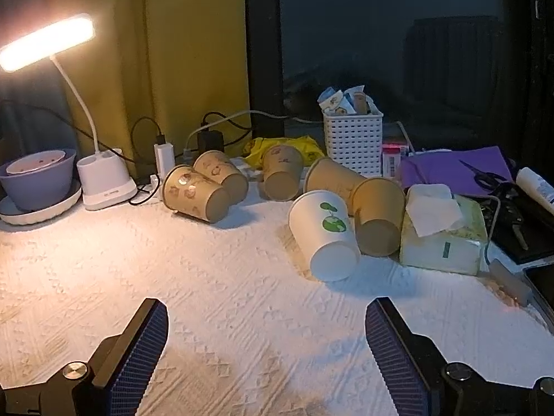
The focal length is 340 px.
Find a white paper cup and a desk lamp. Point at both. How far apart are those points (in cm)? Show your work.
White paper cup: at (320, 219), depth ≈ 34.5 cm
Desk lamp: at (106, 181), depth ≈ 57.8 cm
Gap across the image ≈ 35.3 cm
Depth gap = 57.8 - 34.5 = 23.3 cm
Total distance = sqrt(gap across the image^2 + depth gap^2) = sqrt(35.3^2 + 23.3^2) = 42.3 cm
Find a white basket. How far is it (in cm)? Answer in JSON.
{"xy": [354, 138], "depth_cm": 56.3}
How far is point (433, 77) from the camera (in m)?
0.758
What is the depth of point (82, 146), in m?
0.583
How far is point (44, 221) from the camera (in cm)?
50.0
